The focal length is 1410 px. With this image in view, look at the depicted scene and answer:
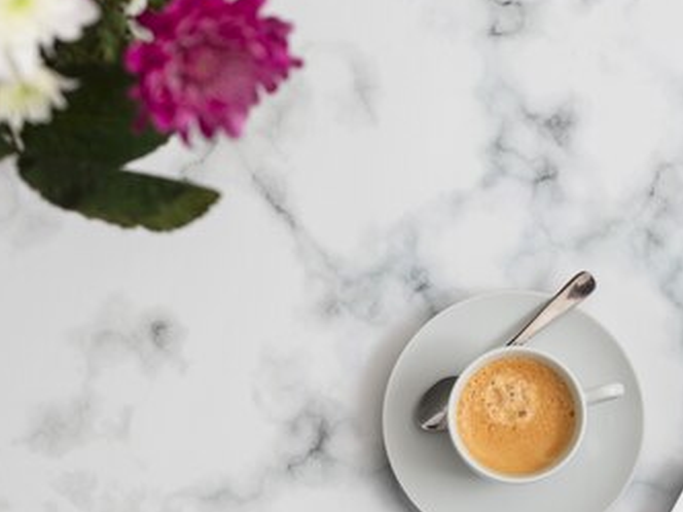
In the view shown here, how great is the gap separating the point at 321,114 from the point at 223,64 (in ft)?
1.14

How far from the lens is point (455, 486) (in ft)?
2.90

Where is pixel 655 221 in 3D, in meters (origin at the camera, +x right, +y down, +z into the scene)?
(0.21, -0.02, 0.93)

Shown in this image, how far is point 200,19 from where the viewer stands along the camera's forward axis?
1.95 feet

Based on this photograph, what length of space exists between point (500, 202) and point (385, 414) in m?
0.16

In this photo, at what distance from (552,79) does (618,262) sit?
0.13m

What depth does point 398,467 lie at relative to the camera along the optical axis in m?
0.88

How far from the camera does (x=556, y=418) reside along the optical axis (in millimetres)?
863

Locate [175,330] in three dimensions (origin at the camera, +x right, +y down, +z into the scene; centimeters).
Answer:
(-11, 5, 92)

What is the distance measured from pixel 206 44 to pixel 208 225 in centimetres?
34

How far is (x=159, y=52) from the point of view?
1.94 feet

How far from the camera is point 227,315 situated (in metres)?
0.92

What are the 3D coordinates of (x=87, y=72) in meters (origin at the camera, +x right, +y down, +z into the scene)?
(-0.12, -0.09, 0.66)

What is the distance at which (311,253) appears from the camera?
0.93 m

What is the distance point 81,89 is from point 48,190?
51mm

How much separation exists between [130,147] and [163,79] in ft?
0.30

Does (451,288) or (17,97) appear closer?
(17,97)

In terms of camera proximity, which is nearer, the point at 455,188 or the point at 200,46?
the point at 200,46

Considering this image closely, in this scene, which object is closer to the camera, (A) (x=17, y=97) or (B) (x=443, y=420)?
(A) (x=17, y=97)

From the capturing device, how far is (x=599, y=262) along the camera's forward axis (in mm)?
929

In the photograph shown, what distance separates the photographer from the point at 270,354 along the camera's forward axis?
914 mm
